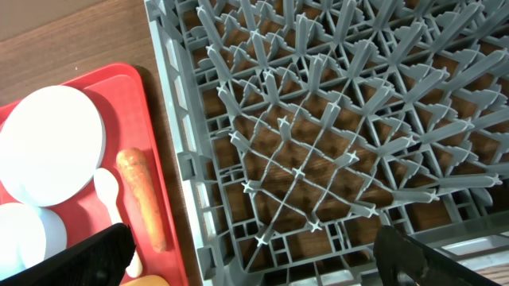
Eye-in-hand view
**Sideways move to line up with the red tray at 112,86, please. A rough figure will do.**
left 22 centimetres

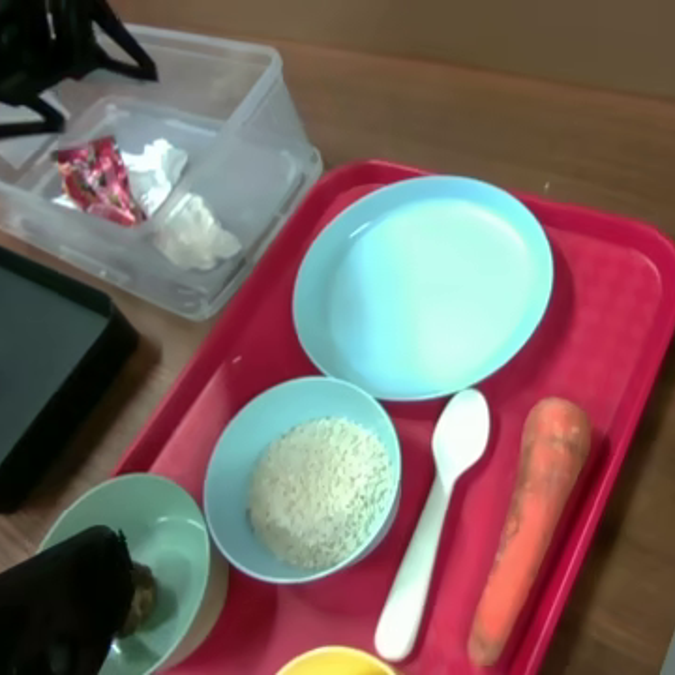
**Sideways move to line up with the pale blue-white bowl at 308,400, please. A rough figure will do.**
left 7 centimetres

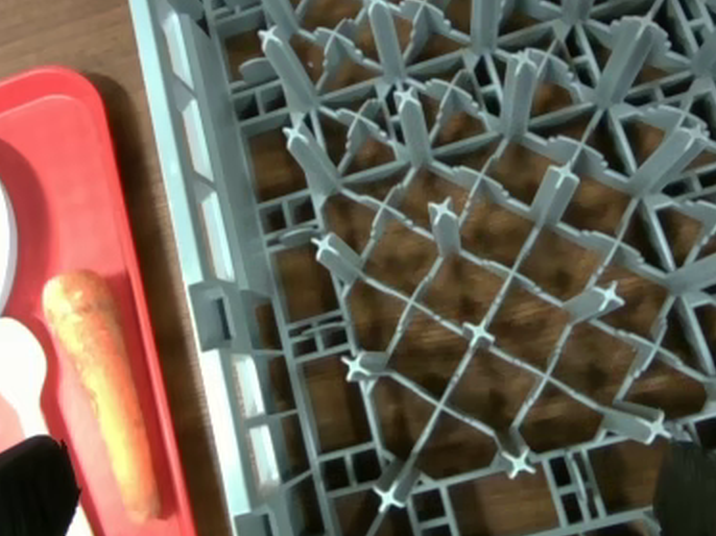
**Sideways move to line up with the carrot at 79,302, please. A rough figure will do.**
left 16 centimetres

